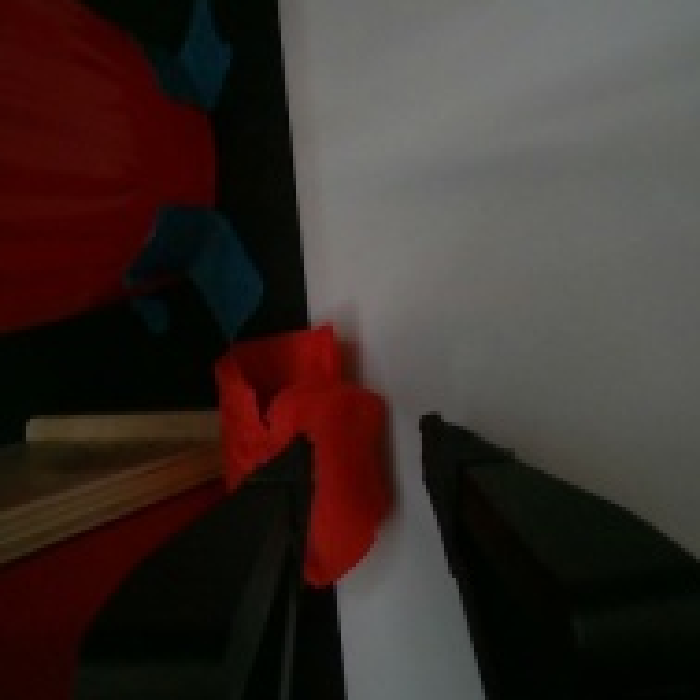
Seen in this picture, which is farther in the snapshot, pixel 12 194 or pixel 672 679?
pixel 12 194

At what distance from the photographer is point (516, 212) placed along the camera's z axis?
143mm

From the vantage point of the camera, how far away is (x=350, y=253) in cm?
17.3

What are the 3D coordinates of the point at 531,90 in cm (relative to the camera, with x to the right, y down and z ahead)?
(4.3, -4.7, 13.8)

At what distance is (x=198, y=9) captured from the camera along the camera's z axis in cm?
19.8

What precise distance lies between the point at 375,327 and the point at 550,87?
0.07m

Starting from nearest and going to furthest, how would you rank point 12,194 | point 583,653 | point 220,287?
point 583,653 < point 12,194 < point 220,287

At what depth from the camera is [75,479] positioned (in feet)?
0.55

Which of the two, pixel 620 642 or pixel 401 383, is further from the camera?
pixel 401 383

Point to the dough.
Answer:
(350, 464)

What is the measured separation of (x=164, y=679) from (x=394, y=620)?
0.12 metres

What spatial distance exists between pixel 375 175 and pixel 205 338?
0.08m

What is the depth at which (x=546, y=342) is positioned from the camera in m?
0.14

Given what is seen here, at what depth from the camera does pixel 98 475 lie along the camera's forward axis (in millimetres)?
170

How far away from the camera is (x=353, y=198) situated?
171mm

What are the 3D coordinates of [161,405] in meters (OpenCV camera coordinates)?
(-0.074, 0.016, 0.230)

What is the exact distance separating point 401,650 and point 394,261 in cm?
8.8

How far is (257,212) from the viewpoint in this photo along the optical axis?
19.2cm
